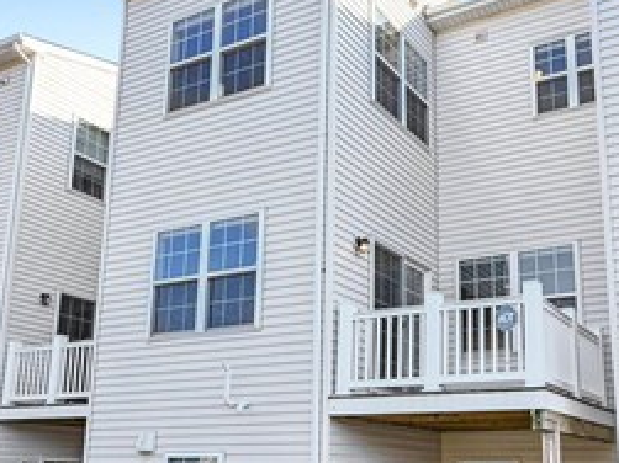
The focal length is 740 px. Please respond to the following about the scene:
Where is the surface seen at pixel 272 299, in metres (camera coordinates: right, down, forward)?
(-0.44, 0.86, 9.17)

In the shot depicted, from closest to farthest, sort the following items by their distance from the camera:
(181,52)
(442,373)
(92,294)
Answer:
1. (442,373)
2. (181,52)
3. (92,294)

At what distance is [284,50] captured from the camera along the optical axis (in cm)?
1012

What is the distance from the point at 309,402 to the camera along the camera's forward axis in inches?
332

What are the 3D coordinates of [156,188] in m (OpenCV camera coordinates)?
(-2.13, -0.57, 10.81)

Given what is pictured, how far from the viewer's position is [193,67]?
11.1 metres

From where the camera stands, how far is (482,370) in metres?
7.49

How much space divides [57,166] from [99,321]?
4.70 m

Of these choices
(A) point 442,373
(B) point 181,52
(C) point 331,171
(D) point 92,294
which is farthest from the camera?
(D) point 92,294

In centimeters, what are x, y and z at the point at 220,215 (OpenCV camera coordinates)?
(-114, -18, 999)

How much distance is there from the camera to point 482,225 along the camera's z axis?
11.0 m

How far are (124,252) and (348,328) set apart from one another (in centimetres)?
384

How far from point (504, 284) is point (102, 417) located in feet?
19.4

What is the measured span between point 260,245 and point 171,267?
1.53 meters

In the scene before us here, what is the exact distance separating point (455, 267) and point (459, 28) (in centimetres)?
389

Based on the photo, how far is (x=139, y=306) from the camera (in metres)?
10.4

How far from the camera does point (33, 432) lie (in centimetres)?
1276

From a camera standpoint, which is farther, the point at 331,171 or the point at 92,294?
the point at 92,294

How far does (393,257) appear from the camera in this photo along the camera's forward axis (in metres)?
10.2

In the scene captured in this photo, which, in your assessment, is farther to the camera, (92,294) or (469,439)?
(92,294)

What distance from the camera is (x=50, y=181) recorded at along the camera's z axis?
14.1 meters

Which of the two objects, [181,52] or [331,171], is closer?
[331,171]

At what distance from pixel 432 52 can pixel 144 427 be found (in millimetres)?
7286
